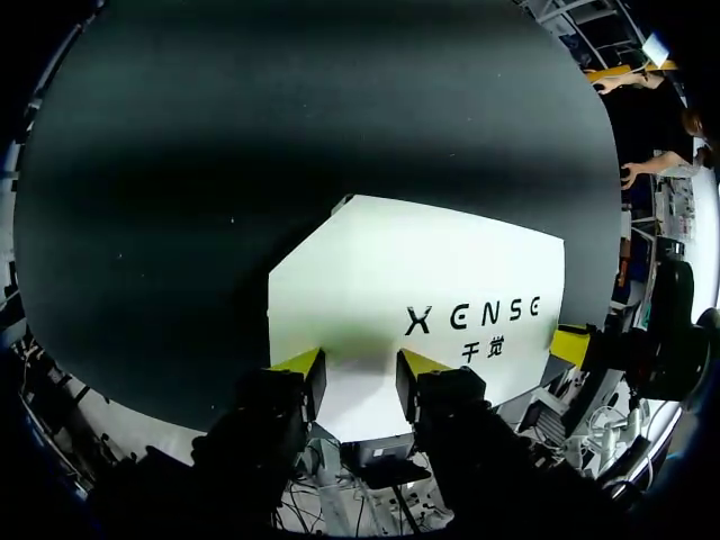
(1) What's the distance to pixel [412, 450] from the camera position? A rough figure will do. Answer in a sentence.
Solution: Its depth is about 0.81 m.
(2) What's the distance to pixel [540, 384] from the camera position? A rough figure will do. Answer in a sentence.
Solution: Its depth is about 0.26 m.
(3) What's the distance to pixel [500, 127] from the camera position? A rough figure will do. Answer in a sentence.
Solution: Its depth is about 0.16 m.
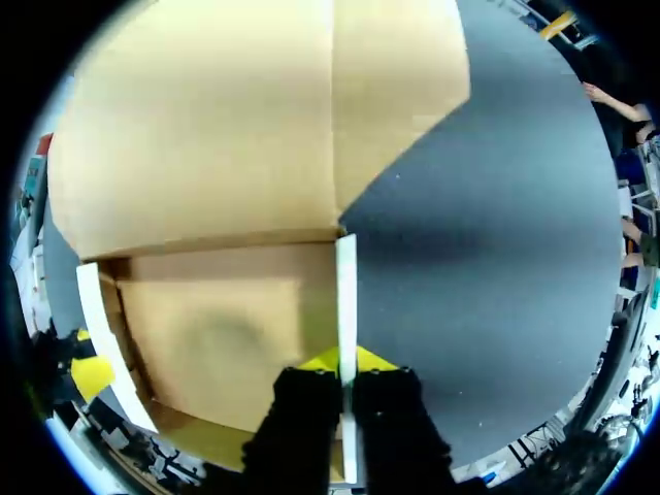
(4) What's the distance to pixel [368, 329] from the camera position? A rough figure will do. Answer in a sentence.
Solution: Its depth is about 0.11 m.
(5) What's the distance to pixel [179, 239] from the camera position? A rough figure will do. Answer in a sentence.
Solution: Its depth is about 0.09 m.
(6) What's the distance to pixel [467, 375] from the camera position? A rough figure will do. Answer in a sentence.
Solution: Its depth is about 0.12 m.
